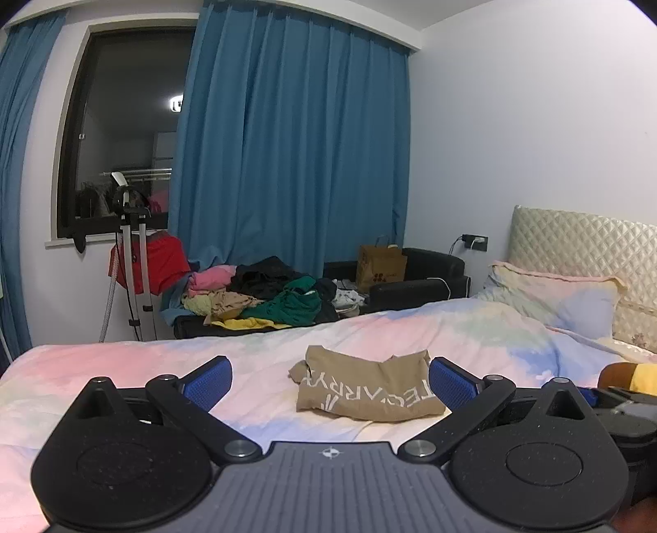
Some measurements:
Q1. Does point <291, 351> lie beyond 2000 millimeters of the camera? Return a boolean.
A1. false

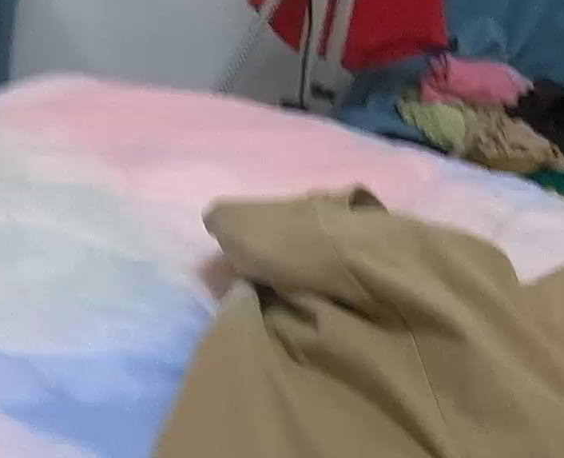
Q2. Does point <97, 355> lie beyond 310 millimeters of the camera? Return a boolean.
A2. false

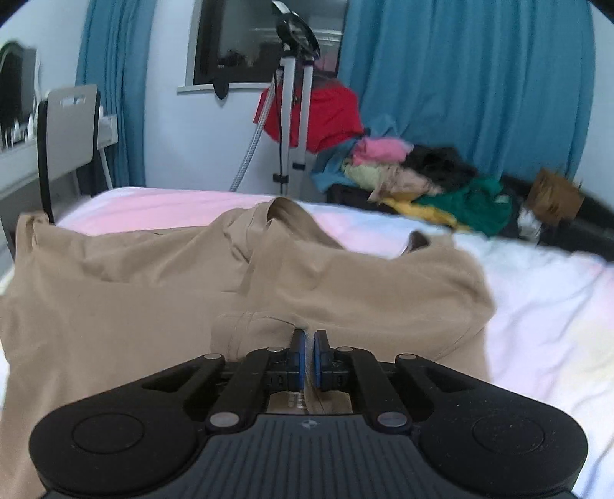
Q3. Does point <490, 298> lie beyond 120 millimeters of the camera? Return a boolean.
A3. true

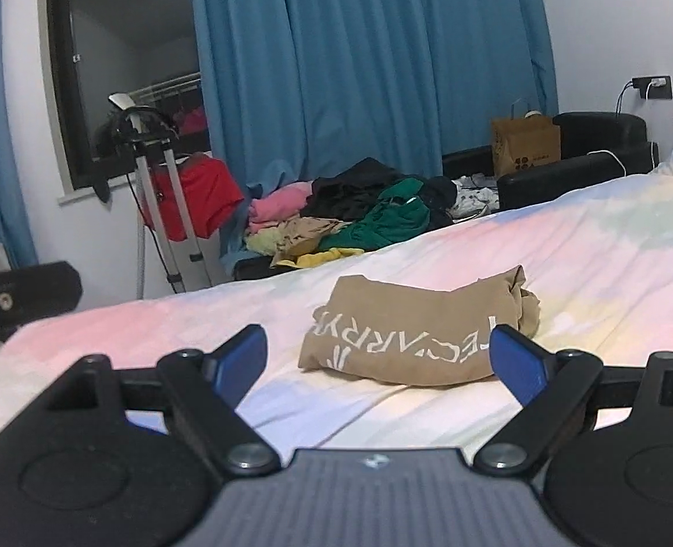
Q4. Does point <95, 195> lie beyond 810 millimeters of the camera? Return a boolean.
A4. true

